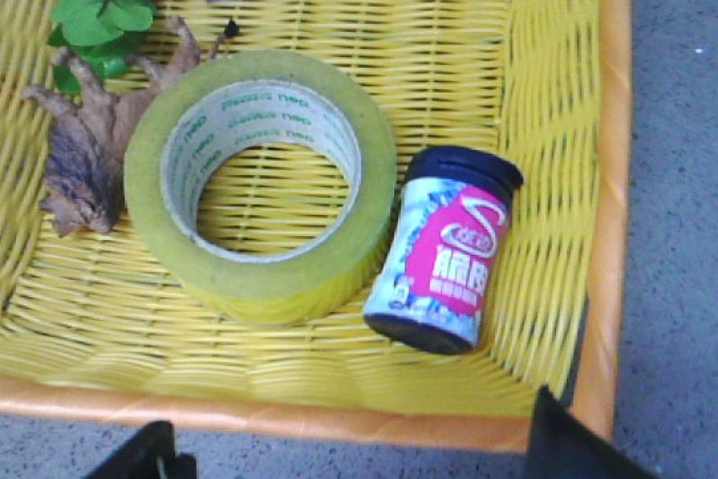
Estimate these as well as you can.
Suppose the ginger-like root stays put and the gripper edges left from the camera's view. Does the gap between them shrink? -> Yes
Numbering the items starting from the image's left edge, which gets number 1, the ginger-like root or the tape? -> The ginger-like root
With the gripper at the image centre, which of its sides is more likely to bump the tape, right or left? -> Left
